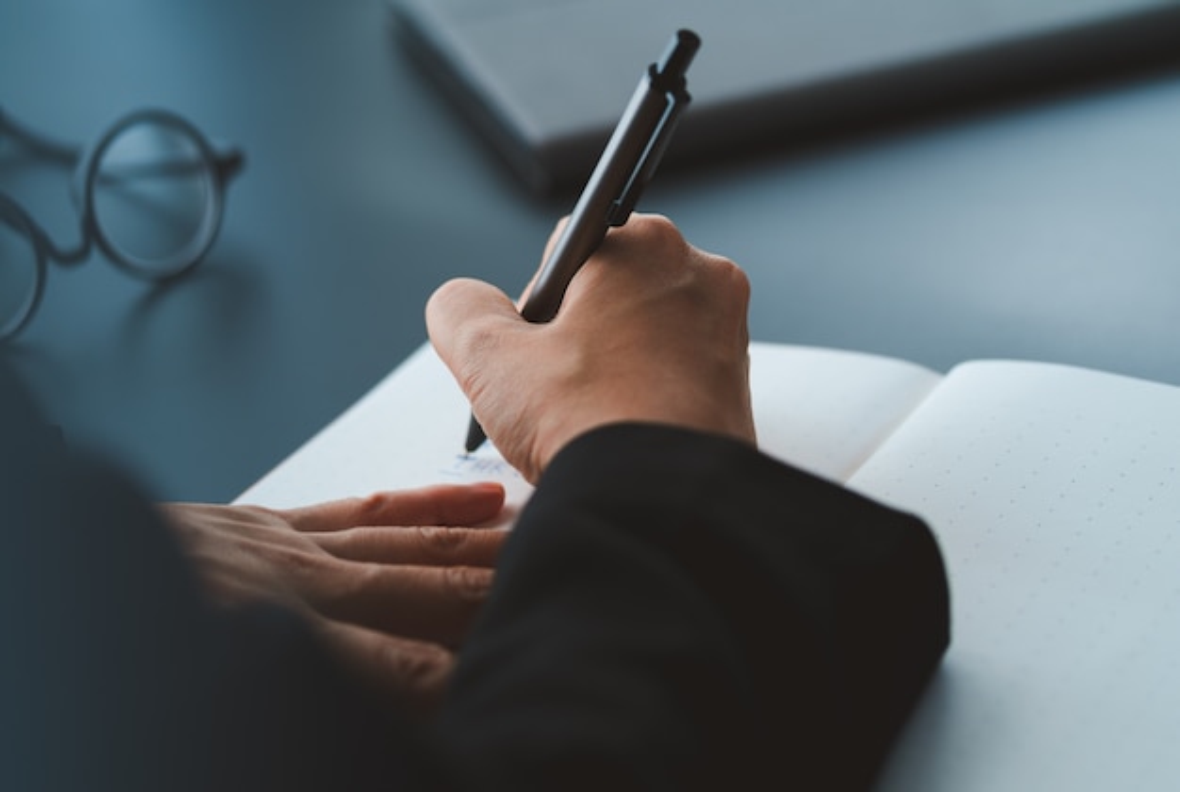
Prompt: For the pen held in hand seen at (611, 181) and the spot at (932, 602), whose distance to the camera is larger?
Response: The pen held in hand seen at (611, 181)

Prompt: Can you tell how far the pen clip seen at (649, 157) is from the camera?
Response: Roughly 21.7 inches

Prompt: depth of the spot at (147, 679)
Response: Roughly 14.3 inches

